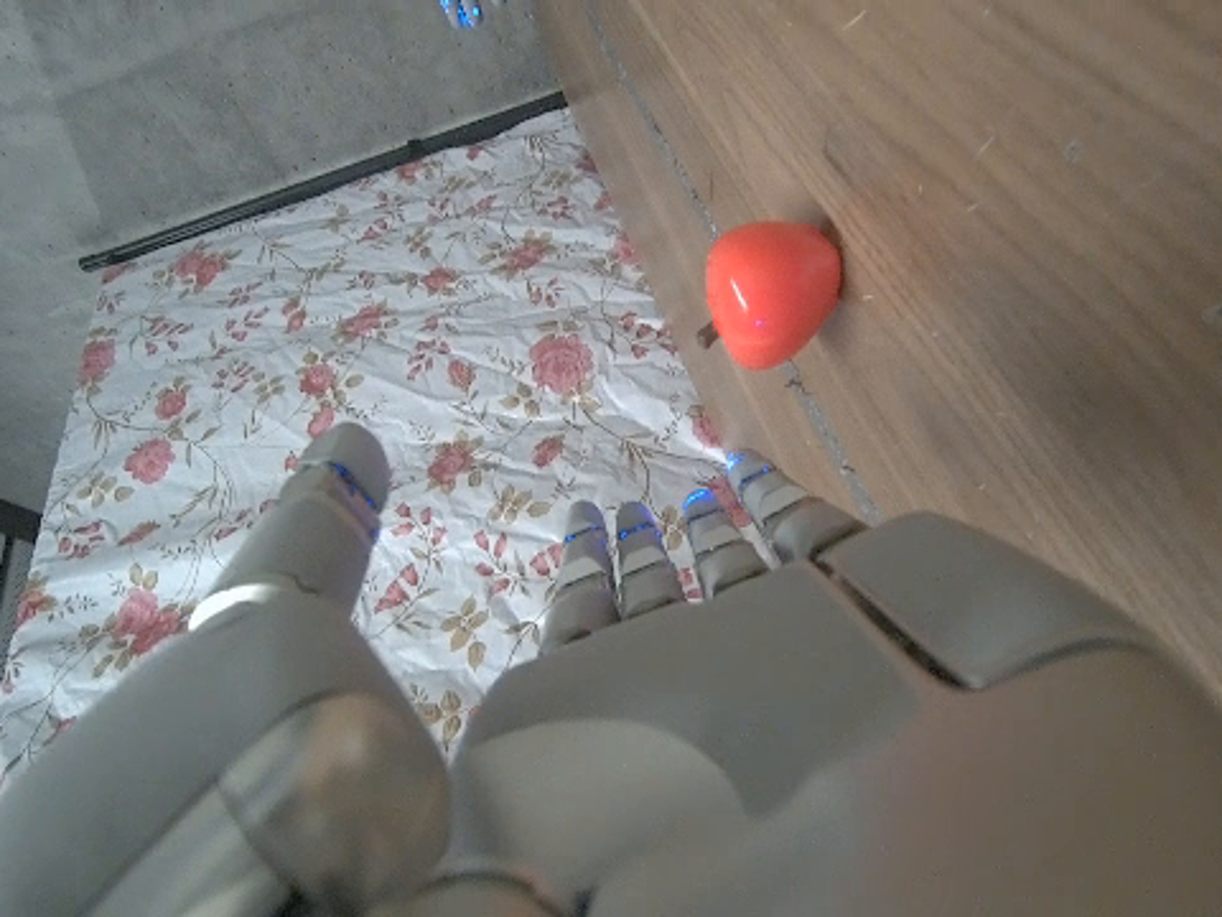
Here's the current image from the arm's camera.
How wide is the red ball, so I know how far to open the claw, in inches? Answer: 2.3 in
